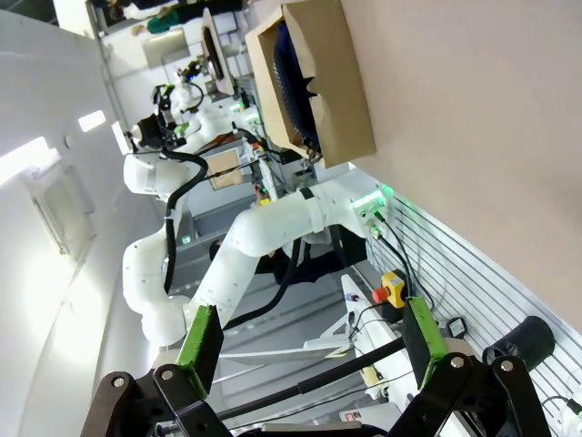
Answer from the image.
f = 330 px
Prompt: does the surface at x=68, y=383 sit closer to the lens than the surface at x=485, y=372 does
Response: no

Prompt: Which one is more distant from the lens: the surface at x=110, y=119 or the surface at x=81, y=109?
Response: the surface at x=110, y=119

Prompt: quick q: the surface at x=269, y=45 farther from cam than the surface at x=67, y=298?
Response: no

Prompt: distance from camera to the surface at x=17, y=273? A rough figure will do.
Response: 168 centimetres

